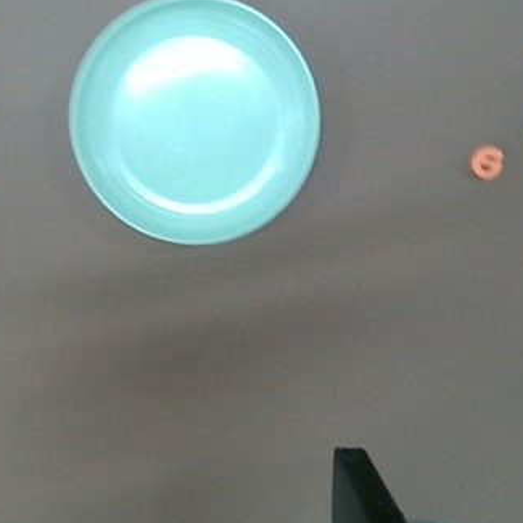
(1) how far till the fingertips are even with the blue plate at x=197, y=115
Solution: 0.358 m
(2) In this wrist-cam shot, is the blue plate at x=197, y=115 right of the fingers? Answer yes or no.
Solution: yes
